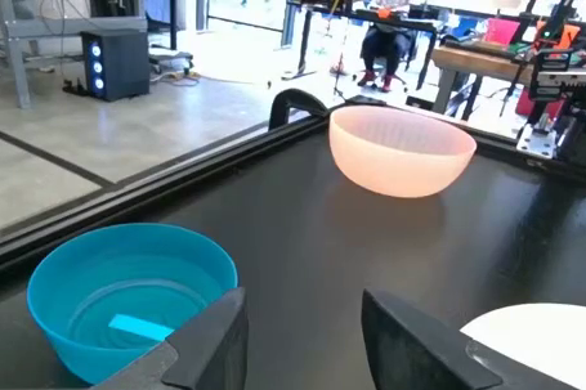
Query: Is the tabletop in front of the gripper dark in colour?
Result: Yes, the tabletop is dark.
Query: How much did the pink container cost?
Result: I can't tell its price from the photo.
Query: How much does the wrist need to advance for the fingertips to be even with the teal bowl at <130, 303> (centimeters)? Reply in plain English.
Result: 16.9 cm along the approach axis.
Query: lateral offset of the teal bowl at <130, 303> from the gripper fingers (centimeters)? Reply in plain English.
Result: 10.9 cm left, more or less.
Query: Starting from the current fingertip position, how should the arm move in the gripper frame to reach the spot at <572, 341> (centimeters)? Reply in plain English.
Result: 13.6 cm right, 6.0 cm down and 7.2 cm forward to get there.
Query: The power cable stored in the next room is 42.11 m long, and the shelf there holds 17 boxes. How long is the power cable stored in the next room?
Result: The power cable is 42.11 m long.
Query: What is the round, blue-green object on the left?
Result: A teal bowl.
